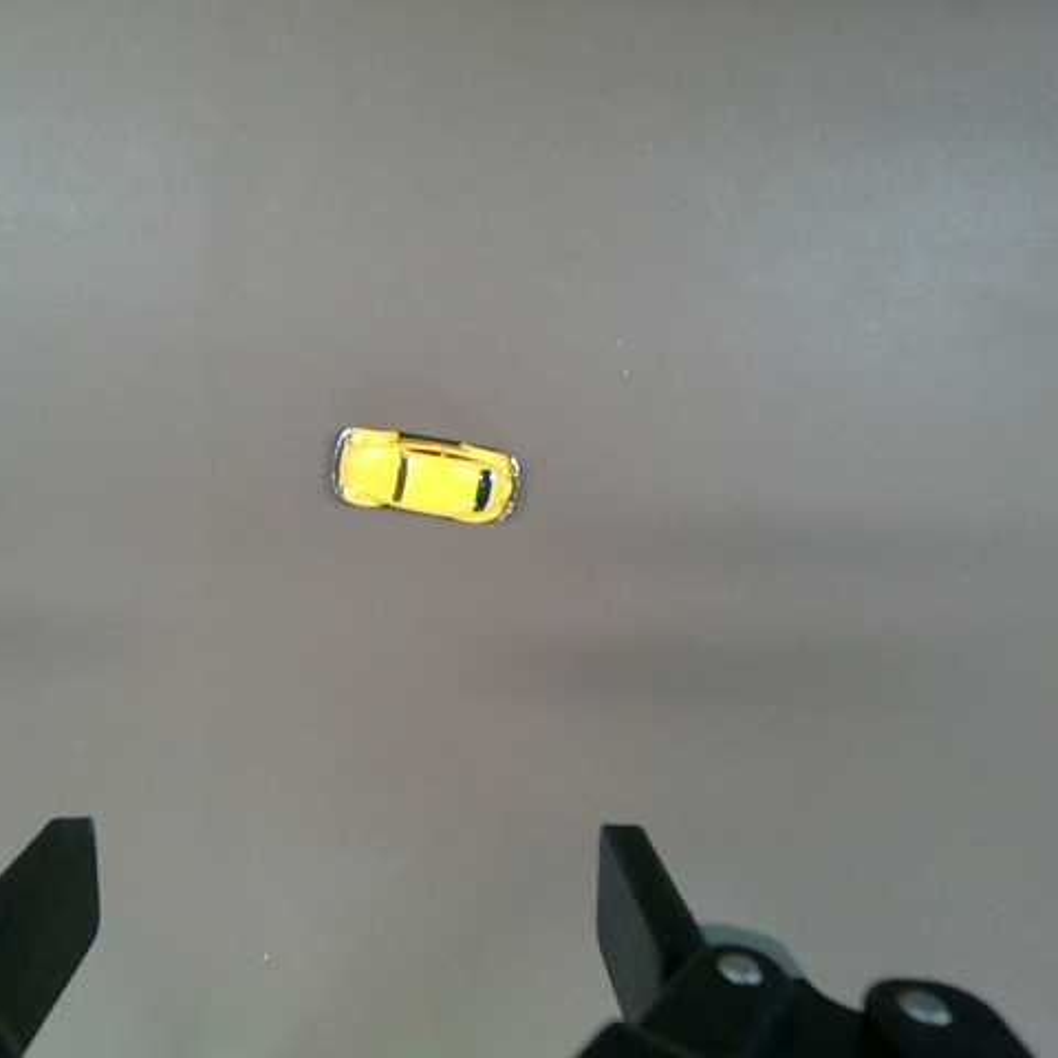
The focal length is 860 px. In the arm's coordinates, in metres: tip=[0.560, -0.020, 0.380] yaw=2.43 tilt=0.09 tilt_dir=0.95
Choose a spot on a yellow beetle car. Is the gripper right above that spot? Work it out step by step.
Yellow beetle car: at (384, 468)
Where the gripper would land: (381, 506)
Error right in the picture ≈ 0.002 m
Error up in the picture ≈ 0.025 m
Picture right, in the arm's axes = (cos(yaw), sin(yaw)) = (cos(2.43), sin(2.43)) = (-0.757, 0.653)
Picture up, in the arm's axes = (-sin(yaw), cos(yaw)) = (-0.653, -0.757)
Move = error right * picture right + error up * picture up = 0.002 * (-0.757, 0.653) + 0.025 * (-0.653, -0.757) = (-0.018, -0.018) m
Goal = tip + move = (0.560, -0.020) + (-0.018, -0.018) = (0.542, -0.038) m
Distance to move = sqrt((-0.018)^2 + (-0.018)^2) = 0.025 m
Lined up (within 0.02 m)? 0.025 >= 0.02, so no
